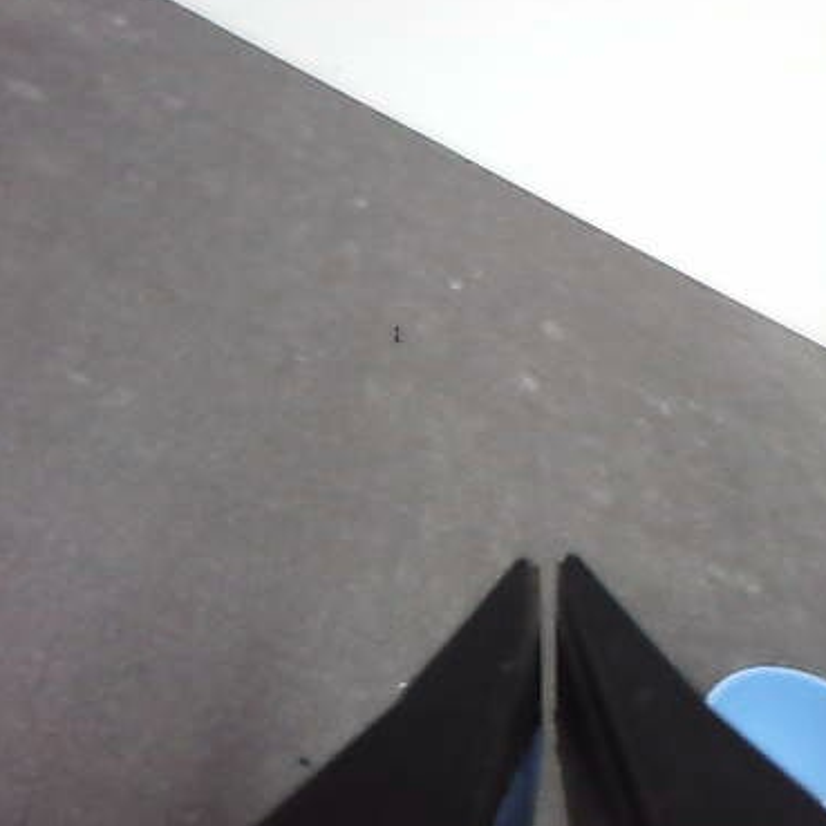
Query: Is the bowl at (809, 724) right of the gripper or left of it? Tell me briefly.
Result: Should be right.
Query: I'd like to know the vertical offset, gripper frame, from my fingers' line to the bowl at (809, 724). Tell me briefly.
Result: Should be 183mm down.
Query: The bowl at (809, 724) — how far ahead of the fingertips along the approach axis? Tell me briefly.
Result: The bowl at (809, 724): 188mm.
